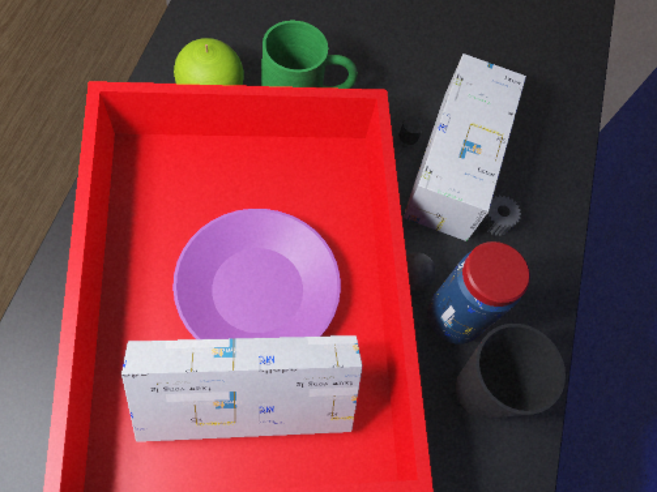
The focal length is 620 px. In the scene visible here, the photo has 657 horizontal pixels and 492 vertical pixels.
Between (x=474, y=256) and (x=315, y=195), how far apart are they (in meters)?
0.214

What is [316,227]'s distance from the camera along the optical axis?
659 mm

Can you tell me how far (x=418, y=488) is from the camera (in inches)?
19.34

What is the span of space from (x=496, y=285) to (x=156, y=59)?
475mm

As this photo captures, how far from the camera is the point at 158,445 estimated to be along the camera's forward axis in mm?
551

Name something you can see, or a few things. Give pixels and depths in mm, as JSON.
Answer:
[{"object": "gear", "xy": [502, 215], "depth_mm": 691}, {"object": "cup", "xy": [511, 373], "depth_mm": 598}, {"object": "jar", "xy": [478, 292], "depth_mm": 514}, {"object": "mug", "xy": [299, 54], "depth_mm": 705}]

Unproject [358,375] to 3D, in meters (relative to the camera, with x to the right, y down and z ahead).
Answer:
(0.025, 0.107, 0.510)

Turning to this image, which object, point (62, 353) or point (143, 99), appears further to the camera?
point (143, 99)

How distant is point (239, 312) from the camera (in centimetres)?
60.7

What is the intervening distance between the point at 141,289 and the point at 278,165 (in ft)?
0.655

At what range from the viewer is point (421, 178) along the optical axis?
2.033 feet

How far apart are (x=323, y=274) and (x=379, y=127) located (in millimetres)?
162

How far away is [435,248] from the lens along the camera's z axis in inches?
26.32

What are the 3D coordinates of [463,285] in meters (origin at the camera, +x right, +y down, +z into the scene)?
(0.116, 0.034, 0.533)

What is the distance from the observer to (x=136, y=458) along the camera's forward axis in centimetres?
54.4

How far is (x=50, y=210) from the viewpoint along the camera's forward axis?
1163 millimetres
